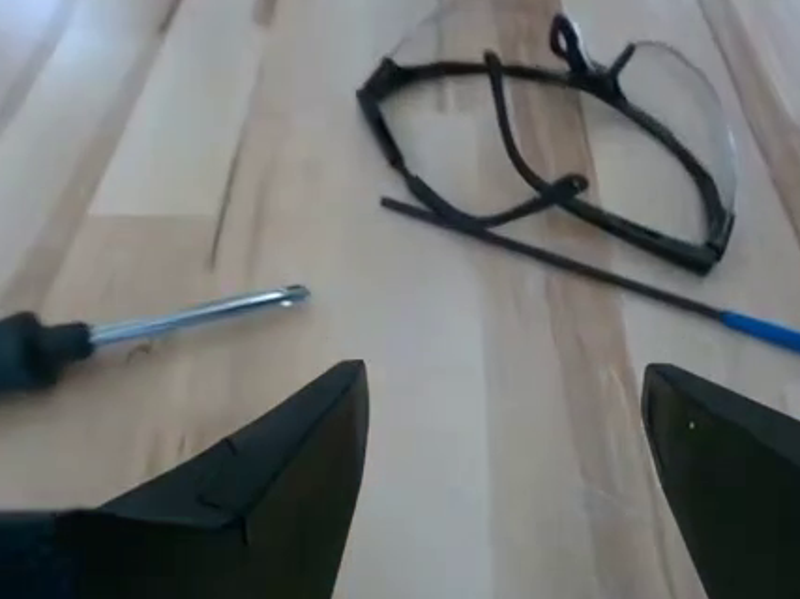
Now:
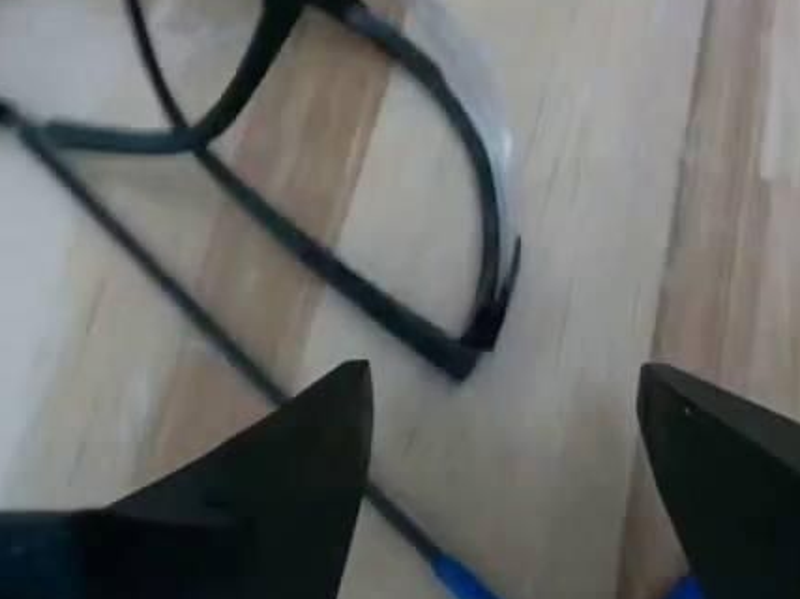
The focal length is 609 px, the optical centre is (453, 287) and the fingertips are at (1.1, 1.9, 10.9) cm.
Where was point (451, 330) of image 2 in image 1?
[695, 243]
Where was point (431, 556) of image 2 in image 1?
[719, 317]
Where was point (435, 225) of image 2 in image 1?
[670, 206]
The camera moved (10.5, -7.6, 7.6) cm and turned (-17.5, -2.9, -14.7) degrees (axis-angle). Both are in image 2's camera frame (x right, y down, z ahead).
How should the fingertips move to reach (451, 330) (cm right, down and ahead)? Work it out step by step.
Same point in image 1: (695, 243)
Lens distortion: small
Without the rotation = (695, 243) rotated by (17.5, 2.9, 14.7) degrees = (775, 119)
Parallax in x = 775 - 451 = 324 px
Pixels from centre = 775 - 453 = 322 px
Depth = (focal length * move right - pixels from centre * move ahead) / parallax = (609 * 10.5 - 322 * 7.6) / 324 = (6394.5 - 2447.2) / 324 = 3947.3 / 324 = 12.2 cm
Right of the camera = (x - centre x) * depth / focal length = (451 - 453) * 12.2 / 609 = 0.0 cm
Down from the camera = (y - centre y) * depth / focal length = (330 - 287) * 12.2 / 609 = 0.9 cm
Offset = (right, down, depth) - fingertips = (0.0, 0.9, 12.2) - (1.1, 1.9, 10.9) = (-1.1, -1.0, 1.3) cm
Between the fingers? no
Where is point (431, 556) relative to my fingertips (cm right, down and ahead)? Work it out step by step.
Same point in image 1: (719, 317)
Lens distortion: small
Without the rotation = (719, 317) rotated by (17.5, 2.9, 14.7) degrees = (768, 203)
Parallax in y = 203 - 556 = -353 px
Pixels from centre = 203 - 287 = -84 px
Depth = (focal length * move down - pixels from centre * move ahead) / parallax = (609 * (-7.6) - (-84) * 7.6) / (-353) = (-4628.4 - (-638.4)) / (-353) = -3990 / (-353) = 11.3 cm
Right of the camera = (x - centre x) * depth / focal length = (431 - 453) * 11.3 / 609 = -0.4 cm
Down from the camera = (y - centre y) * depth / focal length = (556 - 287) * 11.3 / 609 = 5.0 cm
Offset = (right, down, depth) - fingertips = (-0.4, 5.0, 11.3) - (1.1, 1.9, 10.9) = (-1.5, 3.1, 0.4) cm
Between the fingers? no
